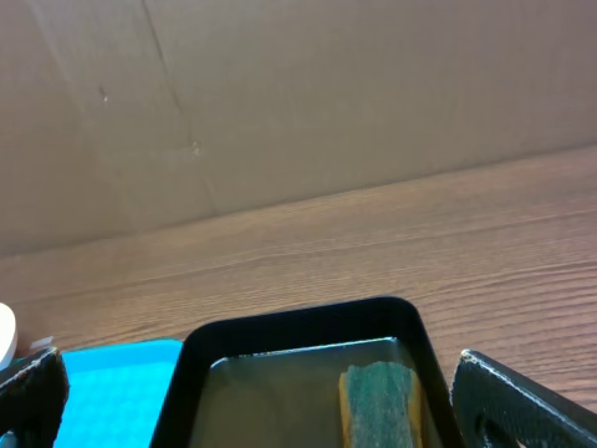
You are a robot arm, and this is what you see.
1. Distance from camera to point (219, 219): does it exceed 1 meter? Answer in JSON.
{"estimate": false}
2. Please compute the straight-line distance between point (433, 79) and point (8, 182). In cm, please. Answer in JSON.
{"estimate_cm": 68.3}
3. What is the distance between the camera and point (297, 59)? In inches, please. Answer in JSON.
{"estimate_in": 21.5}
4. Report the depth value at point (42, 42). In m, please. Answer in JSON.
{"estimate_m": 0.524}
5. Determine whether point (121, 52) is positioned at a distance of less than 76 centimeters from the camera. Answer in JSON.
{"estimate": true}
